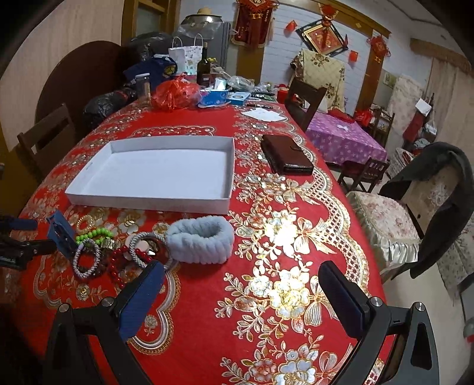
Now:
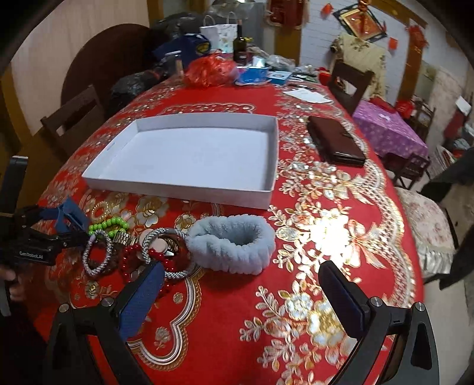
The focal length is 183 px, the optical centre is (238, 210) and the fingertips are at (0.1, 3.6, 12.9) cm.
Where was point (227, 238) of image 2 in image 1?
[197, 233]
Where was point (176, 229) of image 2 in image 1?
[154, 233]
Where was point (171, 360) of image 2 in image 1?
[160, 343]
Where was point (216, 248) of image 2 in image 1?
[189, 242]
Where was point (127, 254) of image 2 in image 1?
[115, 256]
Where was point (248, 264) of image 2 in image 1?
[216, 255]
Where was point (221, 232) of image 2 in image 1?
[192, 230]
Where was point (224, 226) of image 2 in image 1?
[194, 225]
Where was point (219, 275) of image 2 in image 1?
[193, 267]
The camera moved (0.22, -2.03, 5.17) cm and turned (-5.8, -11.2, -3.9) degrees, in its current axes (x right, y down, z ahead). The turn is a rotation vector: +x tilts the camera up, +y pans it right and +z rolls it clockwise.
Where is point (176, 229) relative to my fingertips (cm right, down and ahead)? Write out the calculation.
In image 1: (154, 233)
Lens distortion: small
Without the rotation = (154, 233) rotated by (5.8, 11.2, 3.9) degrees = (194, 209)
Shift in y = 209 - 229 = -20 px
Pixels from centre = 209 - 210 = -1 px
Depth = (focal length * move down - pixels from centre * move ahead) / shift = (183 * (-2.03) - (-1) * 5.17) / (-20) = (-371.49 - (-5.17)) / (-20) = -366.32 / (-20) = 18.3 cm
Right of the camera ~ -6.5 cm
Down from the camera ~ 2.0 cm
From the fingertips = (right, down, depth) - fingertips = (-6.5, 2.0, 18.3) - (0.1, 3.6, 12.9) = (-6.6, -1.6, 5.4) cm
Between the fingers? no
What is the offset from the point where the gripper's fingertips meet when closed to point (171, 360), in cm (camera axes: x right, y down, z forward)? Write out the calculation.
In image 1: (160, 343)
Lens distortion: too large to triangulate
Depth ~ 12.2 cm
Right of the camera ~ -6.4 cm
Down from the camera ~ 14.3 cm
From the fingertips = (right, down, depth) - fingertips = (-6.4, 14.3, 12.2) - (0.1, 3.6, 12.9) = (-6.5, 10.7, -0.7) cm
Between the fingers? no
